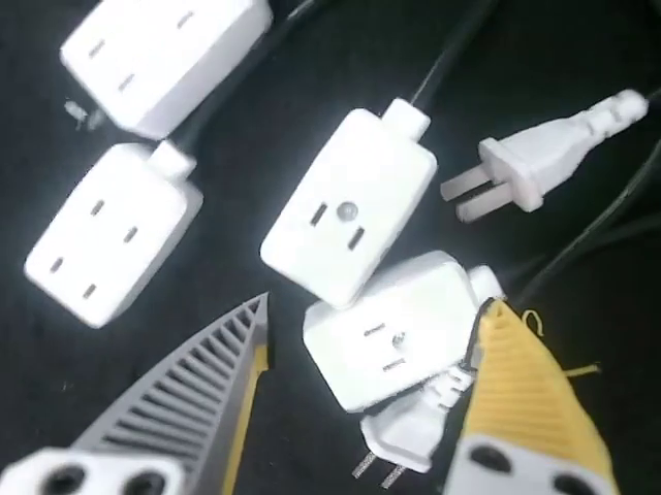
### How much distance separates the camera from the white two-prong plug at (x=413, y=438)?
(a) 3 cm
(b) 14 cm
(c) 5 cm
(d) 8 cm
(b)

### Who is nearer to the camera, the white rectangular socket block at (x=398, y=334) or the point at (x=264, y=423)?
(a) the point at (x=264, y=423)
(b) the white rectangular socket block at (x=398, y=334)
(b)

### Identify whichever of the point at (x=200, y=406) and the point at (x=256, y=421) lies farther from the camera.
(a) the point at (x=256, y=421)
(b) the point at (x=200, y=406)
(a)

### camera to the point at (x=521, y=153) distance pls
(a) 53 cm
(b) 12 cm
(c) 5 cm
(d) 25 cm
(b)

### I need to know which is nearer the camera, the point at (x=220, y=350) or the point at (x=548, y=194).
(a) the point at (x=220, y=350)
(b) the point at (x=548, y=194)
(a)

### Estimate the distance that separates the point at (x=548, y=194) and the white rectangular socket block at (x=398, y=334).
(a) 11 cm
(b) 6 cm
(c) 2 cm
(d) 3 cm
(b)

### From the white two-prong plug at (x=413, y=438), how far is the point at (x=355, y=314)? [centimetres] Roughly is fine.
5 cm

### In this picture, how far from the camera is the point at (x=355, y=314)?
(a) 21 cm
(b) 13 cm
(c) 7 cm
(b)

